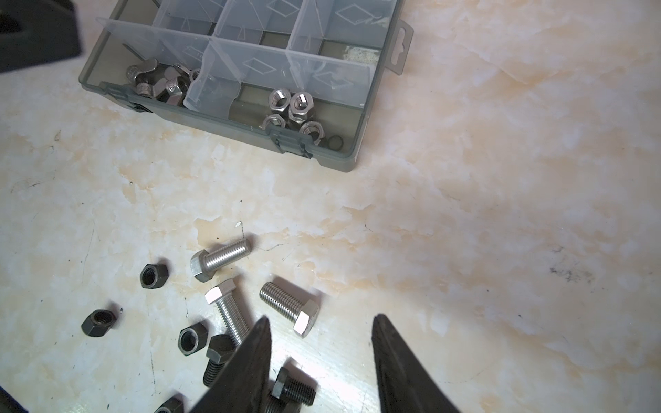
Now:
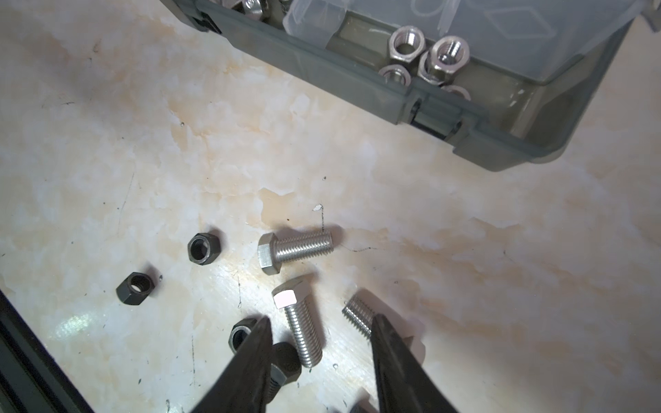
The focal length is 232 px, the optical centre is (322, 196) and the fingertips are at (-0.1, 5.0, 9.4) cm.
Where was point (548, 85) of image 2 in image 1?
[364, 110]
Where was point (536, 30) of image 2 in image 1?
[342, 82]
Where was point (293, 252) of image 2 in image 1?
[219, 260]
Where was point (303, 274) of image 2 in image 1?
[232, 277]
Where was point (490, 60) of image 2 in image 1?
[334, 100]
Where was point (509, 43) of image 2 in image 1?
[336, 90]
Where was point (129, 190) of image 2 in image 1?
[90, 244]
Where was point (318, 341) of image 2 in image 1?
[246, 324]
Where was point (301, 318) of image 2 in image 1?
[229, 308]
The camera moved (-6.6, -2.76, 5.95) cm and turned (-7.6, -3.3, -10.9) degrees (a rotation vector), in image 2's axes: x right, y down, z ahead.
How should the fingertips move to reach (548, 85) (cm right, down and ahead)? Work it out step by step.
Same point in image 1: (364, 110)
Lens distortion: small
Without the rotation = (364, 110) rotated by (7.6, 3.3, 10.9) degrees = (401, 83)
Shift in x = 401 - 548 = -147 px
Pixels from centre = 401 - 322 = 79 px
Depth = (focal length × move right - pixels from centre × move ahead) / shift = (232 × (-6.6) - 79 × 5.95) / (-147) = (-1531.2 - 470.05) / (-147) = -2001.25 / (-147) = 13.6 cm
Right of the camera ≈ 13.3 cm
Down from the camera ≈ -6.1 cm
Offset = (right, down, depth) - fingertips = (13.3, -6.1, 13.6) - (-0.1, 5.0, 9.4) = (13.4, -11.1, 4.2) cm
Between the fingers? no
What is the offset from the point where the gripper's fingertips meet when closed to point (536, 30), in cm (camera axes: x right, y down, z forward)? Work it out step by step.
Same point in image 1: (342, 82)
Lens distortion: small
Without the rotation = (342, 82) rotated by (7.6, 3.3, 10.9) degrees = (384, 48)
Shift in x = 384 - 536 = -152 px
Pixels from centre = 384 - 322 = 62 px
Depth = (focal length × move right - pixels from centre × move ahead) / shift = (232 × (-6.6) - 62 × 5.95) / (-152) = (-1531.2 - 368.9) / (-152) = -1900.1 / (-152) = 12.5 cm
Right of the camera ≈ 11.6 cm
Down from the camera ≈ -8.4 cm
Offset = (right, down, depth) - fingertips = (11.6, -8.4, 12.5) - (-0.1, 5.0, 9.4) = (11.7, -13.4, 3.1) cm
Between the fingers? no
